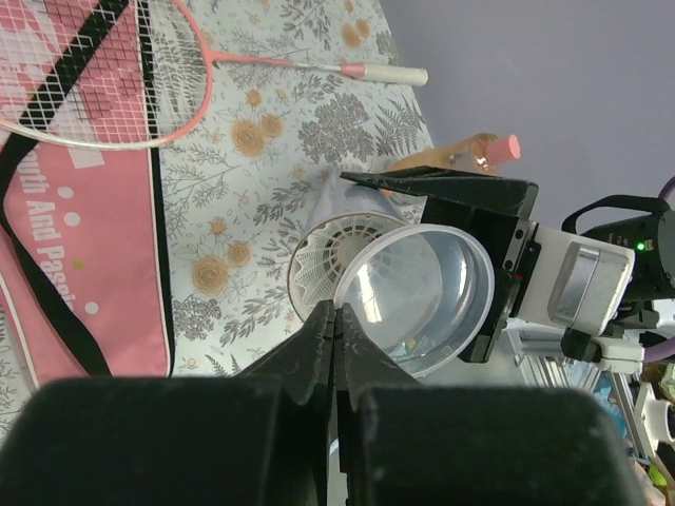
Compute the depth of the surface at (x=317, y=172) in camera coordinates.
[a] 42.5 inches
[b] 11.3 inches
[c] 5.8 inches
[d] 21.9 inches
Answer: d
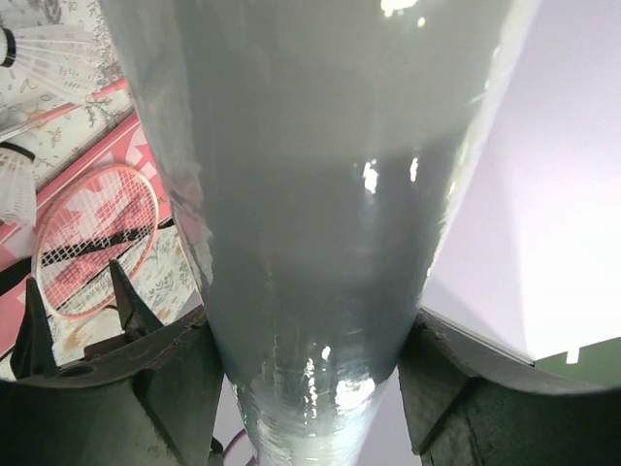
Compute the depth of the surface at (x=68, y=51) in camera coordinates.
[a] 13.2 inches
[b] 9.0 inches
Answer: a
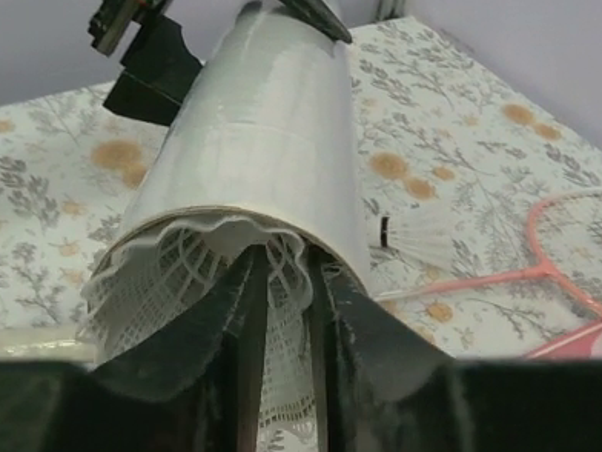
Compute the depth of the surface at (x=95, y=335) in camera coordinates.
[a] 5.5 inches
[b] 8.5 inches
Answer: a
